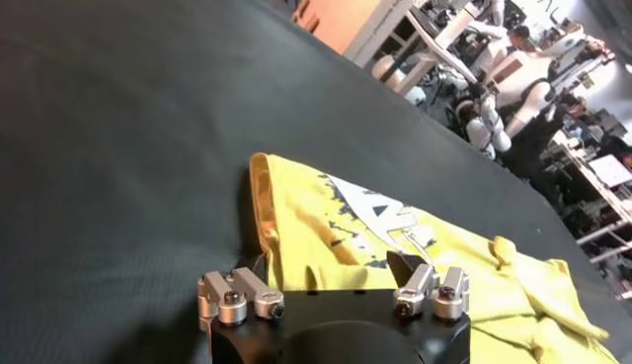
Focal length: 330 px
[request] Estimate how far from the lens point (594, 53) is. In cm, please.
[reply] About 220 cm from the camera.
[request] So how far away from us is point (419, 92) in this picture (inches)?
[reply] Close to 117 in.
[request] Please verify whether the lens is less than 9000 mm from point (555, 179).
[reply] Yep
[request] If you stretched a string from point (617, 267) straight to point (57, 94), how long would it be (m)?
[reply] Roughly 4.41 m in a straight line.
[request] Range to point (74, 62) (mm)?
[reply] Close to 229 mm.
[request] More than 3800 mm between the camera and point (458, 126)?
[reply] Nope
